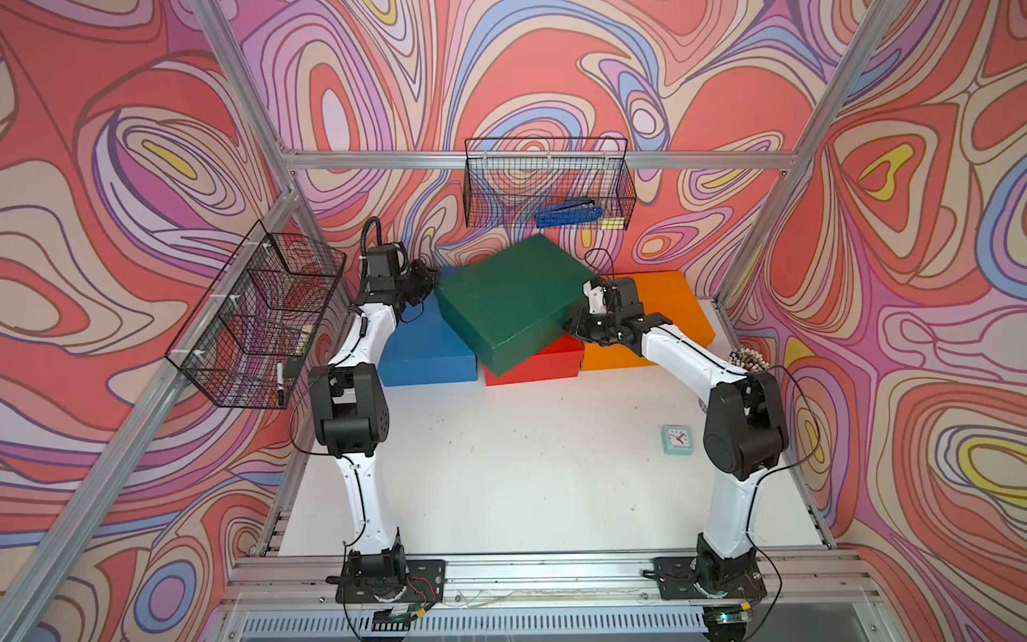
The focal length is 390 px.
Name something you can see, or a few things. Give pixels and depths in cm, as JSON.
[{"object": "small mint green clock", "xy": [677, 443], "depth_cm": 91.1}, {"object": "blue stapler in basket", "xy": [571, 212], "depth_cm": 83.1}]
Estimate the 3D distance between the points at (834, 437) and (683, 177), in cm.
67.8
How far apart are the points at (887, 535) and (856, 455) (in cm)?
14.1
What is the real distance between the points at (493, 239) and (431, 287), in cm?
28.9
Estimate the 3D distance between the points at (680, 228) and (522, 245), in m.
0.435
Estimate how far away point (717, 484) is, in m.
0.607
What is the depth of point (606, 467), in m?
0.901
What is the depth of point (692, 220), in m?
1.055
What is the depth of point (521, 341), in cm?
83.7
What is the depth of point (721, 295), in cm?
123.7
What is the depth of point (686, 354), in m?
0.612
